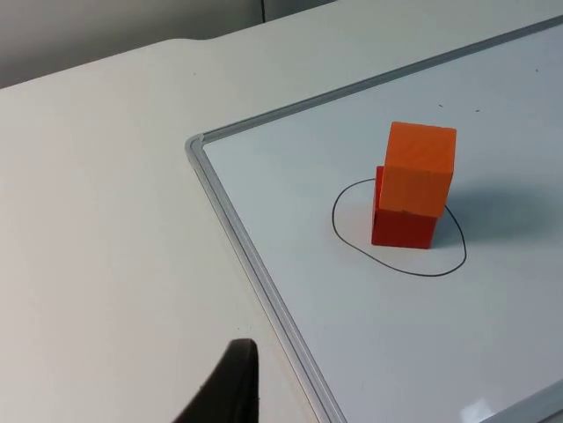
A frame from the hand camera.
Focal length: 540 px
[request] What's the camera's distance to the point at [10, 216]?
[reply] It's roughly 21.1 in from the lens.
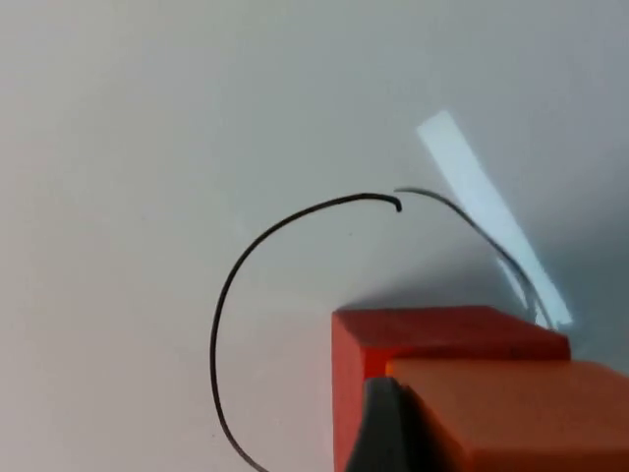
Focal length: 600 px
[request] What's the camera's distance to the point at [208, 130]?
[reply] It's roughly 7.2 in from the lens.
